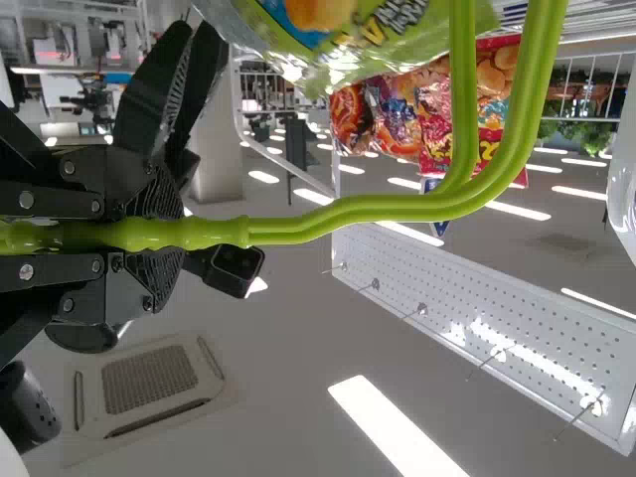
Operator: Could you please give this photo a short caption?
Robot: Robot gripper near hanging snack bags
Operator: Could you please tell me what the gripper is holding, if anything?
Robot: It is holding a lime-green, handle-like bar.
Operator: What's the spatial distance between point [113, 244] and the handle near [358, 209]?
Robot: About 9.2 cm, straight-line.
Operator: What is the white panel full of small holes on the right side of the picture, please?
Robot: A pegboard with metal hooks
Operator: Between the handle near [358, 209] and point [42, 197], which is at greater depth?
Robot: The handle near [358, 209] is more distant.
